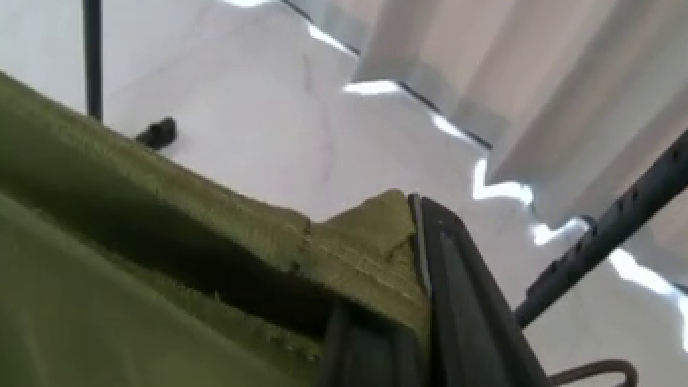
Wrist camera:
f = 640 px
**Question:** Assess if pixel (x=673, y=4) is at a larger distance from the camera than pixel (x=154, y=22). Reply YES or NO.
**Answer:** NO

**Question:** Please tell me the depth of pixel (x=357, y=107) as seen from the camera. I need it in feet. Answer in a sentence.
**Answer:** Its depth is about 5.1 ft.

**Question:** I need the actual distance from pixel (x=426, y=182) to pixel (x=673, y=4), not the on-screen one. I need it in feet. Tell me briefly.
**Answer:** Looks like 1.9 ft.

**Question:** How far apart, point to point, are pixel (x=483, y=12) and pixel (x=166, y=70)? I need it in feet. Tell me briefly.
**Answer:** approx 2.3 ft

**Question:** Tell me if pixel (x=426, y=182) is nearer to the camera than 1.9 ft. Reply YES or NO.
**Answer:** NO

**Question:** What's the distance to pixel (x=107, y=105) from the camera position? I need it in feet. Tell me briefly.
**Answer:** Roughly 4.3 ft from the viewpoint.

